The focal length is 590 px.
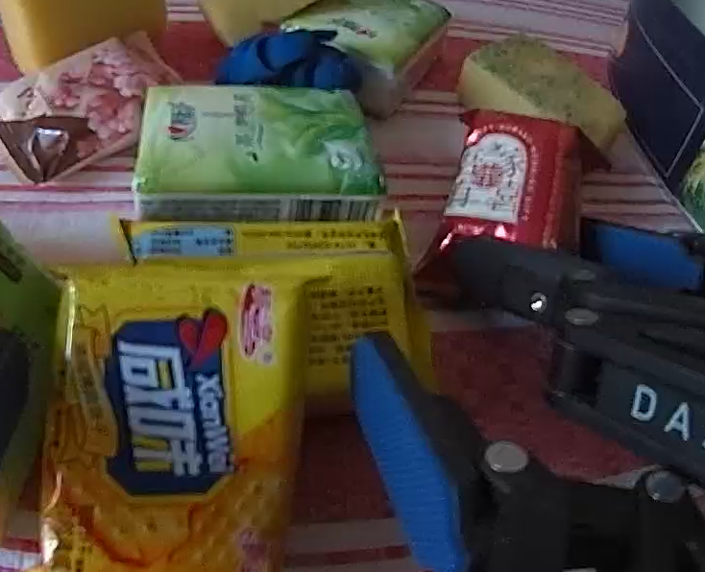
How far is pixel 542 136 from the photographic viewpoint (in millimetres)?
181

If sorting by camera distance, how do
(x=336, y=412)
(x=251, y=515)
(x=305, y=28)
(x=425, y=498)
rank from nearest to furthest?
(x=425, y=498)
(x=251, y=515)
(x=336, y=412)
(x=305, y=28)

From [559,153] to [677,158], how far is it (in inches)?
3.93

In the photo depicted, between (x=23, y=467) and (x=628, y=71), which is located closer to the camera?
(x=23, y=467)

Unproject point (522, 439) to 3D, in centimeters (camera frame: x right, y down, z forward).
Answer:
(5.0, 4.4, 15.9)

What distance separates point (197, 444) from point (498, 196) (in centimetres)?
11.6

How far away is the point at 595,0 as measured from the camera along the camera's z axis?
373 mm

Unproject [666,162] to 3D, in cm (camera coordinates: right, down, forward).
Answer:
(14.8, -4.8, 24.1)

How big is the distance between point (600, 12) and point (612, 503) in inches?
14.85

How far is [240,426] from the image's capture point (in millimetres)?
108

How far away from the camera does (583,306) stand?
12.1 cm

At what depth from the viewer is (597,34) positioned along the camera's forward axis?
33.2cm

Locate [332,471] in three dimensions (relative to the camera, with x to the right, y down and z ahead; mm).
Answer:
(-3, 46, 143)

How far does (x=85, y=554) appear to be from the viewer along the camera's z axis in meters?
0.095

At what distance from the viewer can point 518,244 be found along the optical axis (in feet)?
0.522

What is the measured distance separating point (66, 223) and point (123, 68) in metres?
0.061

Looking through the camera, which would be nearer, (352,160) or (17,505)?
(17,505)

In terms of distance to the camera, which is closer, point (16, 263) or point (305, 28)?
point (16, 263)

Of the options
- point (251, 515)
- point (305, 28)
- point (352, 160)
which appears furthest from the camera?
point (305, 28)

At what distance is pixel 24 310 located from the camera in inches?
4.78

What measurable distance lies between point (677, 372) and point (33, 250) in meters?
0.169

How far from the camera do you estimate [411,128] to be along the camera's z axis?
0.753ft

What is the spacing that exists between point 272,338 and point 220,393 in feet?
0.047
